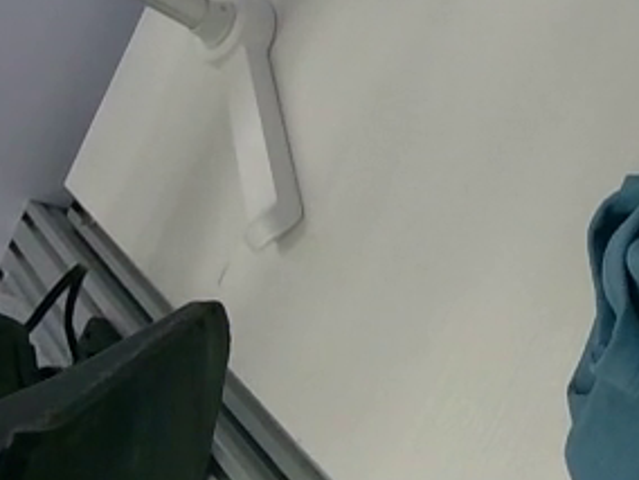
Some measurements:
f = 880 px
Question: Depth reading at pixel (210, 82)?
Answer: 0.686 m.

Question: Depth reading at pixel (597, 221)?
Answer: 0.345 m.

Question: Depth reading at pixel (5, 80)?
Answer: 0.816 m.

